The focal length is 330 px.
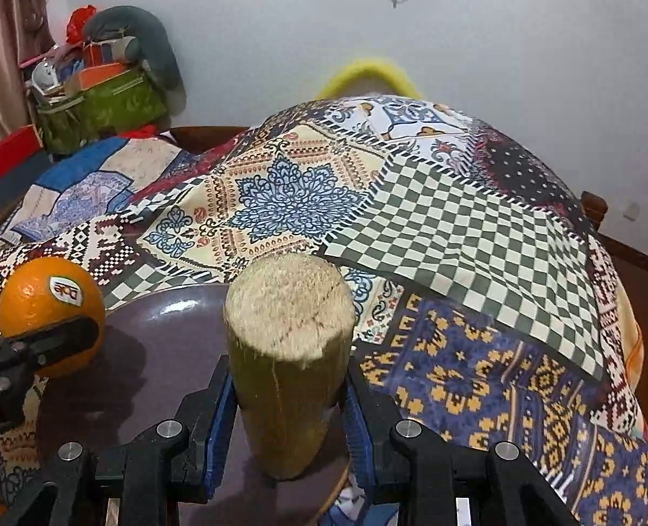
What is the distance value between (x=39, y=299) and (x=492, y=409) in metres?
0.257

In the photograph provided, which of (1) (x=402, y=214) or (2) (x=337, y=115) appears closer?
(1) (x=402, y=214)

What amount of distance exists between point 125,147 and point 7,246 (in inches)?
17.33

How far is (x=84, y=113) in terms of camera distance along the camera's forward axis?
3.432ft

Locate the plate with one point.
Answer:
[154,360]

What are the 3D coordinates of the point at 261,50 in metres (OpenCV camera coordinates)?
(-0.227, -0.877, 1.155)

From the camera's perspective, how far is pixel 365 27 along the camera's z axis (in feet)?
3.264

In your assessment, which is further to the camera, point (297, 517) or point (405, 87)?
point (405, 87)

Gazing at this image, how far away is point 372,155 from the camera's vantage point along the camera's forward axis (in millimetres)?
372

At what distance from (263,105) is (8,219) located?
3.612 ft

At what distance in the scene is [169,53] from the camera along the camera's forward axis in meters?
1.171

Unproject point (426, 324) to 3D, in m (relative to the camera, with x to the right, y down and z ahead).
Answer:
(0.073, 0.042, 0.225)

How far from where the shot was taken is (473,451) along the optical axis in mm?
72

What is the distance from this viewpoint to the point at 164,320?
0.701 ft

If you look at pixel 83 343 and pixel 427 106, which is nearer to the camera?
pixel 83 343

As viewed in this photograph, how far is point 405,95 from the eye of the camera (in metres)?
1.124

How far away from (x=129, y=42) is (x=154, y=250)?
1393 mm

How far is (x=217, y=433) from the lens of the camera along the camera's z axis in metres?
0.075
